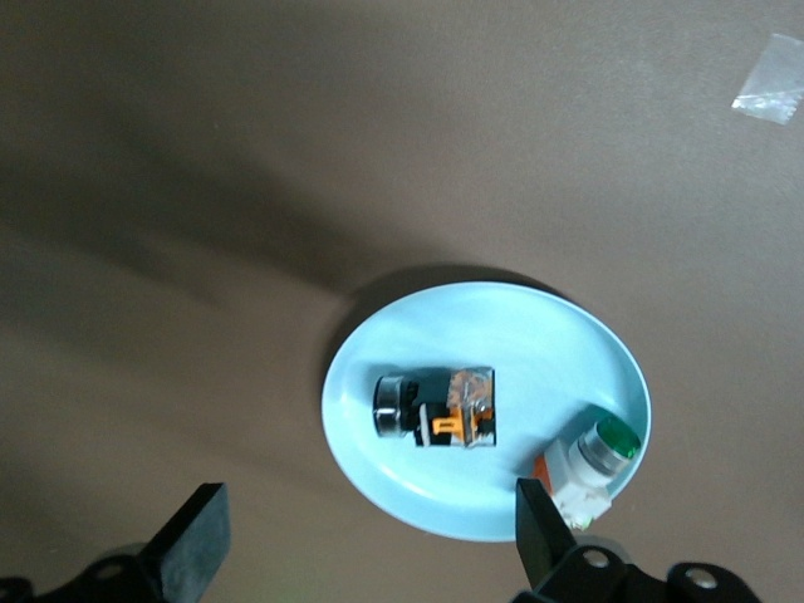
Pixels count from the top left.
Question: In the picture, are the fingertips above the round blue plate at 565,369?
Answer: no

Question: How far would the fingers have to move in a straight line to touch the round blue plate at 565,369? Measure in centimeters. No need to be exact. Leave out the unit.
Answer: 15

